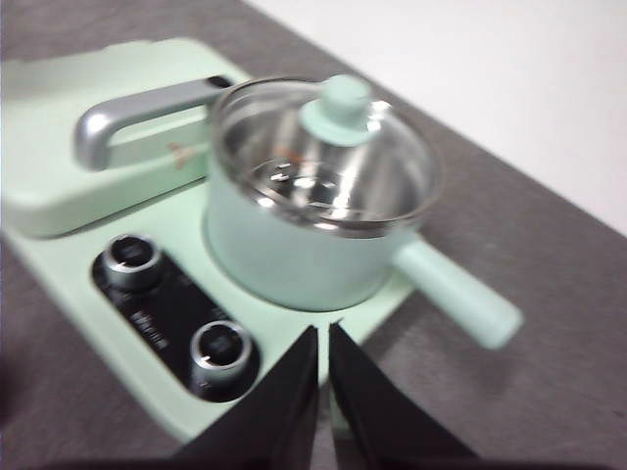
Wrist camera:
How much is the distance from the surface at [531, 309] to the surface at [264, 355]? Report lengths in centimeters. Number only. 30.6
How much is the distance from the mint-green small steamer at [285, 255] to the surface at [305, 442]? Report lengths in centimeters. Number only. 17.7
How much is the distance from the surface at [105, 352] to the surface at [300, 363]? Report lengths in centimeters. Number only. 20.8
